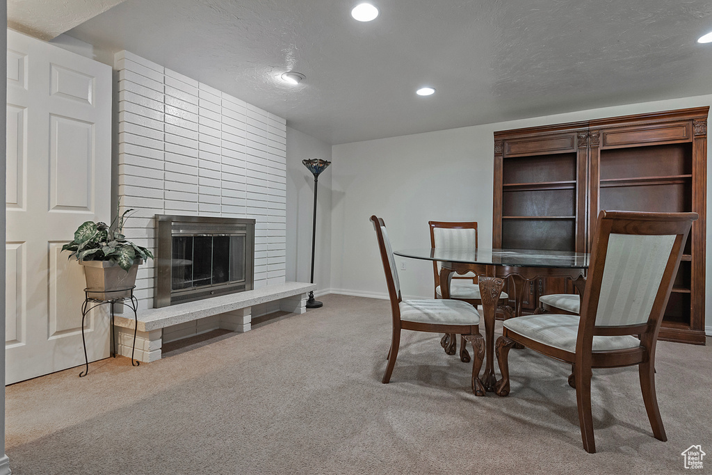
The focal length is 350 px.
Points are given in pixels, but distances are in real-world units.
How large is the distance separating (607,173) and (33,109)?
476 centimetres

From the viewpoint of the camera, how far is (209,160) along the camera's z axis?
3184 millimetres

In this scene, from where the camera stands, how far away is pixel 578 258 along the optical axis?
6.96 feet

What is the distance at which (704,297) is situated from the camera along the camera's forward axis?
3029 millimetres

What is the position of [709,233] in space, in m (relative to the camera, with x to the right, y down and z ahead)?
(3.28, -0.04, 3.25)

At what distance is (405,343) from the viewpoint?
2820 millimetres

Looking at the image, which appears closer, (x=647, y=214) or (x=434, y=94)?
(x=647, y=214)

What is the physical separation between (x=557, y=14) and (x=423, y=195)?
2723 mm

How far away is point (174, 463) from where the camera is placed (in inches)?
51.9

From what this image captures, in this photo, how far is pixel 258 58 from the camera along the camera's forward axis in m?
2.61

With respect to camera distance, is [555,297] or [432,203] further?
[432,203]

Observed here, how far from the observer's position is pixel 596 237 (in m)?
1.34

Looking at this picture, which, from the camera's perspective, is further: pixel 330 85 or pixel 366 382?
pixel 330 85

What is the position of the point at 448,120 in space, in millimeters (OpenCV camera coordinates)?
(1085, -1366, 4098)

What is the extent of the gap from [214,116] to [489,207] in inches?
124

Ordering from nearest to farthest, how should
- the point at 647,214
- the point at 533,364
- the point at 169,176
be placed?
the point at 647,214
the point at 533,364
the point at 169,176

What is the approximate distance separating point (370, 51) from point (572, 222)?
9.20ft

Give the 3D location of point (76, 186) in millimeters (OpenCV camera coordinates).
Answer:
(-1844, -340, 2314)

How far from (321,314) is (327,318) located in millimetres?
215

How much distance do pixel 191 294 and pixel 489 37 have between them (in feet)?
9.82

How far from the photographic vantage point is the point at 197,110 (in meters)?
3.07

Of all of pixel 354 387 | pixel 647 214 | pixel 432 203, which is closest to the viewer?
pixel 647 214

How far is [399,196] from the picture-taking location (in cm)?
481
